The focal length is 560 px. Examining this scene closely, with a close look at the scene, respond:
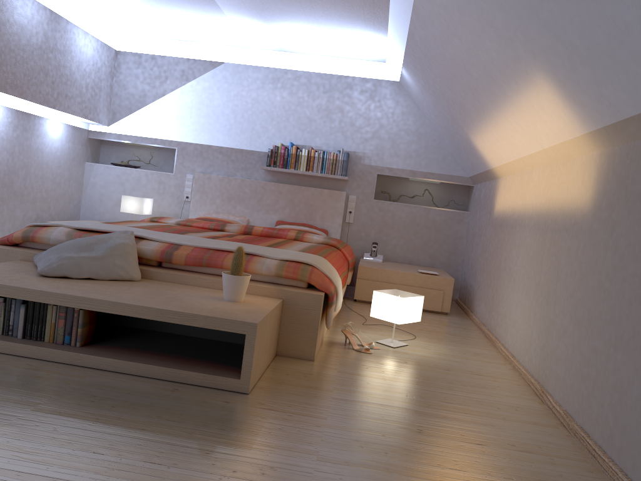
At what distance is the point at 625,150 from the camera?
7.45 ft

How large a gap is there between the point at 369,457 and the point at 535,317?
1.66 m

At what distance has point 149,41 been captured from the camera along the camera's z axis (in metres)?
6.04

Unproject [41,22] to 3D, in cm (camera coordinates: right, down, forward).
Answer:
(-239, -186, 474)

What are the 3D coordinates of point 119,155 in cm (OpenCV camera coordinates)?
(-233, -99, 645)

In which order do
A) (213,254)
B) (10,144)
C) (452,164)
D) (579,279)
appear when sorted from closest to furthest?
(579,279) → (213,254) → (10,144) → (452,164)

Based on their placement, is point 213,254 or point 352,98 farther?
point 352,98

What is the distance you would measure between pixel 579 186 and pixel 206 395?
2.01m

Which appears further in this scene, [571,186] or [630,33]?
[571,186]

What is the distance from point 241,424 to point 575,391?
147 centimetres

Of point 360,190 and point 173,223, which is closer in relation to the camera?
point 173,223

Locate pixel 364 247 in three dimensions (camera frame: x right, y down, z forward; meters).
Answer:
(0.47, 0.08, 5.92)

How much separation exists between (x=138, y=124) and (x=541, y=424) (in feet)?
16.9

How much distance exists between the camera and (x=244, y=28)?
5.25 metres

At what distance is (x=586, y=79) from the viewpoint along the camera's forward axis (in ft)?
7.28

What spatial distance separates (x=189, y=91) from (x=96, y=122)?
40.3 inches

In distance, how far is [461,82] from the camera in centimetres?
380

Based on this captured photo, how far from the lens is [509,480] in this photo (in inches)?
73.1

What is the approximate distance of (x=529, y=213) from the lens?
3.55 meters

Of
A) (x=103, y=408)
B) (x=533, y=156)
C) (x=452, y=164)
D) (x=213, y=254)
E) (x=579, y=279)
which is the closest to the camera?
(x=103, y=408)

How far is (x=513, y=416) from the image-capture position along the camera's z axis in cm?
250

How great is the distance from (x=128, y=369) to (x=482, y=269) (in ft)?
10.7

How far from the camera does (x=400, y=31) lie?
14.4 ft
